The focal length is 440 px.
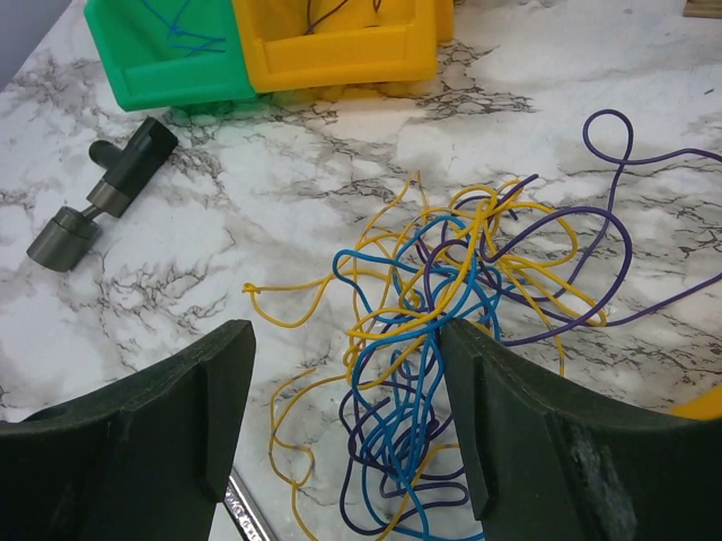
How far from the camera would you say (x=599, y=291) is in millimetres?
196

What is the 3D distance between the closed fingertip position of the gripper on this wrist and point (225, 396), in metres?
0.05

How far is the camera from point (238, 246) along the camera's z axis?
27.6 centimetres

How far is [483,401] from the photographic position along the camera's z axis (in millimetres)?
101

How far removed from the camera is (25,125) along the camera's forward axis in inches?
16.87

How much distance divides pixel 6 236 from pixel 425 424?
38.2 centimetres

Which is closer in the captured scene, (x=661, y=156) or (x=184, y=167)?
(x=661, y=156)

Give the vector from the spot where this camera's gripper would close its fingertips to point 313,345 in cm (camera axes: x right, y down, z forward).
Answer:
(-2.1, 1.8, 8.3)

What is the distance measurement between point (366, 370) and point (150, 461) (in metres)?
0.14

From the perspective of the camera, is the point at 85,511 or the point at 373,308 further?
the point at 373,308

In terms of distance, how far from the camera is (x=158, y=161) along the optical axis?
327 mm

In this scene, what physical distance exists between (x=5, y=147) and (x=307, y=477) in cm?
44.6

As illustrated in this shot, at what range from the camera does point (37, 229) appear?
1.164 ft

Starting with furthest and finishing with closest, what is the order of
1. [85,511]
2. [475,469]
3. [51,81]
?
[51,81], [475,469], [85,511]

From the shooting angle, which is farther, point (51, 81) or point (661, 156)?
point (51, 81)

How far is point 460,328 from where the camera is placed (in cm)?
13.3

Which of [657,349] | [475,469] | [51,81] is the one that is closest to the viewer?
[475,469]

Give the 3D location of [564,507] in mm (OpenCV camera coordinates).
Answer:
(28, 33, 62)

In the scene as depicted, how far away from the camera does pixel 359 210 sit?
25.6cm

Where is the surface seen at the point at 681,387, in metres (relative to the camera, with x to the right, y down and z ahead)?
(0.125, 0.045, 0.172)

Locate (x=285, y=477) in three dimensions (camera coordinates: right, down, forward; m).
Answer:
(-0.037, 0.097, 0.209)

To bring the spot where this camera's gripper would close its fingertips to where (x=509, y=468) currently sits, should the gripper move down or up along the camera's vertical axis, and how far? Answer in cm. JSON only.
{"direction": "down", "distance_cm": 1.7}

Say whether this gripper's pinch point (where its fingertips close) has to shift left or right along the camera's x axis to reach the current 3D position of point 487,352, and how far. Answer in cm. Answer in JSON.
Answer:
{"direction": "right", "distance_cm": 3.7}

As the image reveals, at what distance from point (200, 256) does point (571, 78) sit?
0.24 metres

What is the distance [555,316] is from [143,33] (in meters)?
0.35

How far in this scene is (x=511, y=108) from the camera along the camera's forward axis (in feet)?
0.82

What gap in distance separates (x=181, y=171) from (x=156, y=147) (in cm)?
2.5
